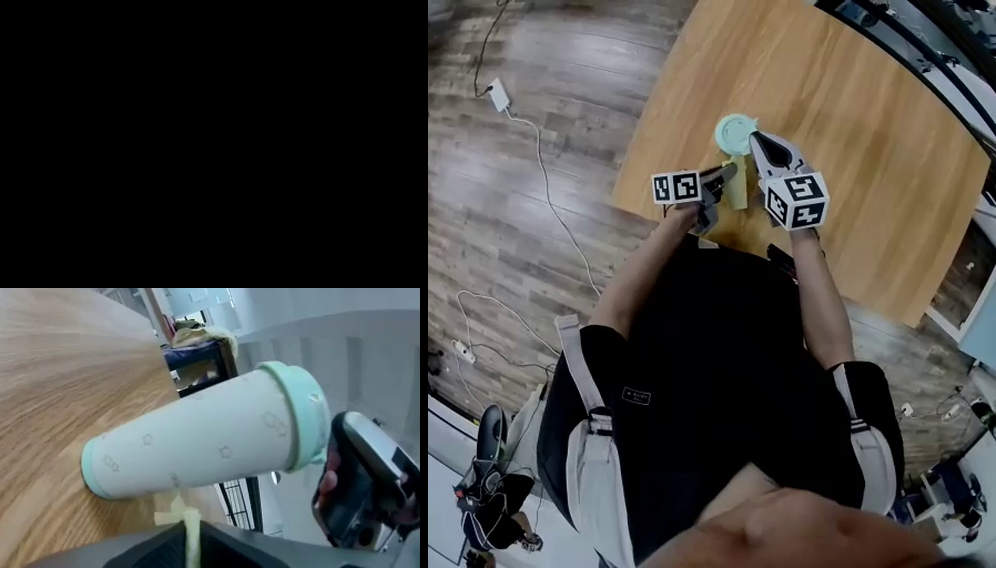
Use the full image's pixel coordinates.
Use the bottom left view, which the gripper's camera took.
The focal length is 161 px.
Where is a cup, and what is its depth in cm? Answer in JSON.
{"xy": [199, 447], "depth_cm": 9.9}
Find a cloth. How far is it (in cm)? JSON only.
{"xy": [210, 335], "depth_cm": 61.4}
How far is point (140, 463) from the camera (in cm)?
11.1
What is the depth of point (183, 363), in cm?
67.1
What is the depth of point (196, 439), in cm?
9.9
